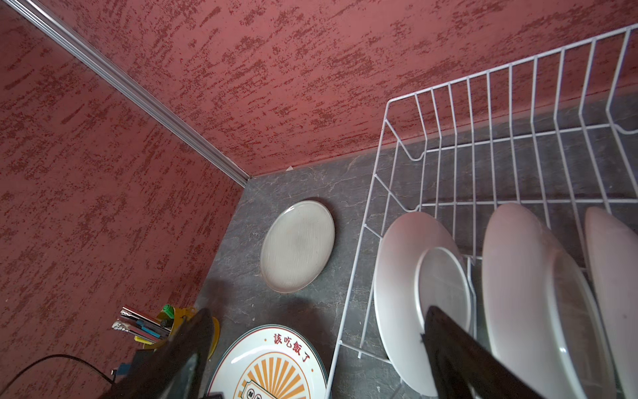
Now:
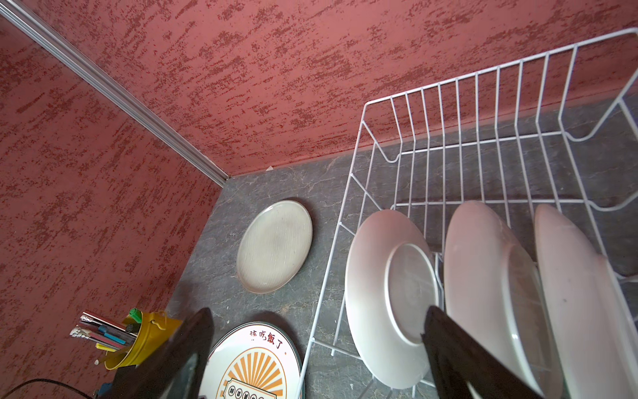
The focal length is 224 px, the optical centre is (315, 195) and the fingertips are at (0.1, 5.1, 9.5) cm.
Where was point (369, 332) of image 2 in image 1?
[399, 337]
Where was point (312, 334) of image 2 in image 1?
[339, 335]
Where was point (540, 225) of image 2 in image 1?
[590, 230]
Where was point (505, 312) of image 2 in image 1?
[551, 322]
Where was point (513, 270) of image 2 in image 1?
[556, 277]
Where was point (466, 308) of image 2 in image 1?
[506, 315]
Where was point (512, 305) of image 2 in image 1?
[559, 315]
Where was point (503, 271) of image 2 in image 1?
[547, 279]
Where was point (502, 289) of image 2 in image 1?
[547, 297]
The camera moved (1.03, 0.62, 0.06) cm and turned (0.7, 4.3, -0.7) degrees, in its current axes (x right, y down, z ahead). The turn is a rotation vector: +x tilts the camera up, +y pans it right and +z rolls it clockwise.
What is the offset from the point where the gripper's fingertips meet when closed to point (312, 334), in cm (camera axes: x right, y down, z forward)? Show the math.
In image 1: (339, 335)
Lens distortion: small
Without the rotation = (339, 335) rotated by (-0.7, -4.3, 0.7) degrees = (320, 338)
Disparity in x = 320 - 312 = 8 px, too small to triangulate
Estimated depth ~ 26.0 cm
Right of the camera ~ -0.4 cm
Down from the camera ~ 15.1 cm
From the fingertips = (right, down, depth) - fingertips = (-0.4, 15.1, 26.0) - (0.1, 5.1, 9.5) = (-0.5, 10.0, 16.5) cm
Between the fingers? no
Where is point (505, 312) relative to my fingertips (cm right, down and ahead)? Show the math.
In image 1: (551, 322)
Lens distortion: small
Without the rotation = (551, 322) rotated by (-0.7, -4.3, 0.7) degrees = (518, 319)
Disparity in x = 518 - 505 = 13 px
Pixels from centre = 518 - 315 = 203 px
Depth = (focal length * move right - pixels from centre * move ahead) / disparity = (224 * 1.03 - 203 * 0.06) / 13 = (230.72 - 12.18) / 13 = 218.54 / 13 = 16.8 cm
Right of the camera ~ 14.3 cm
Down from the camera ~ 8.2 cm
From the fingertips = (right, down, depth) - fingertips = (14.3, 8.2, 16.8) - (0.1, 5.1, 9.5) = (14.2, 3.1, 7.3) cm
Between the fingers? no
